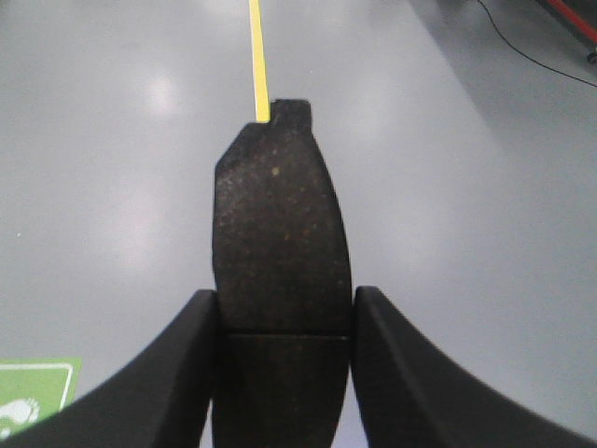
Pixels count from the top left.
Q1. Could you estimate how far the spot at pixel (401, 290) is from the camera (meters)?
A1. Around 1.33 m.

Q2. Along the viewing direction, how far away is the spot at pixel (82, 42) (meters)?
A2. Around 2.01 m.

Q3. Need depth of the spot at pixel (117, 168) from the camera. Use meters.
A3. Around 1.51 m.

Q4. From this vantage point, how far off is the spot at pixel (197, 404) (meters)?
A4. Around 0.09 m.

